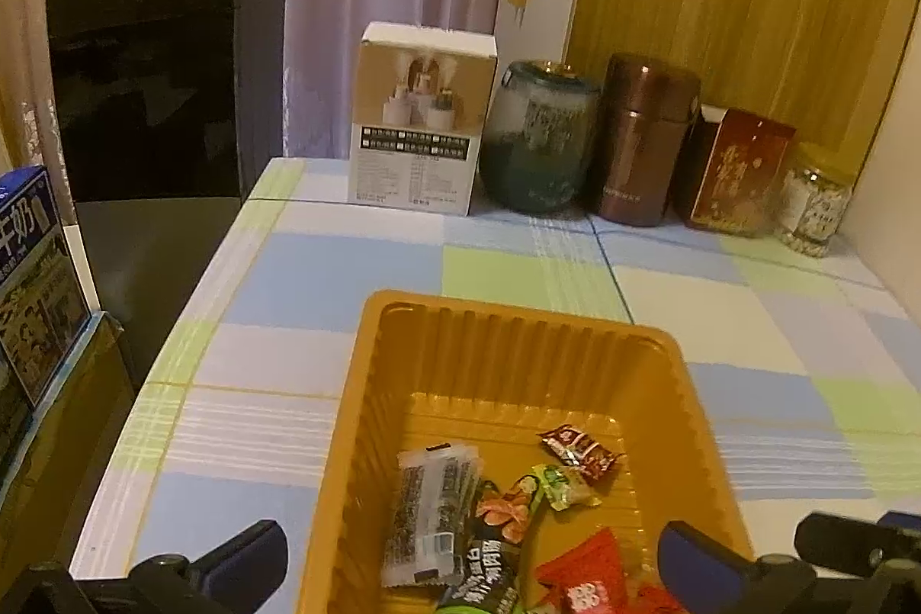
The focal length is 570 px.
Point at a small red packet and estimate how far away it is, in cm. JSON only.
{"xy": [581, 448], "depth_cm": 36.0}
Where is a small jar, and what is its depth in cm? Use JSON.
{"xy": [813, 199], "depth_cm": 63.0}
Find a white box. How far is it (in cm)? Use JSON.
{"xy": [425, 119], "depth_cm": 51.9}
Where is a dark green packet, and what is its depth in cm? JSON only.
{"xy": [486, 580], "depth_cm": 25.9}
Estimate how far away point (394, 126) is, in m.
0.52
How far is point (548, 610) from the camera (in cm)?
25.5
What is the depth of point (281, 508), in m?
0.31
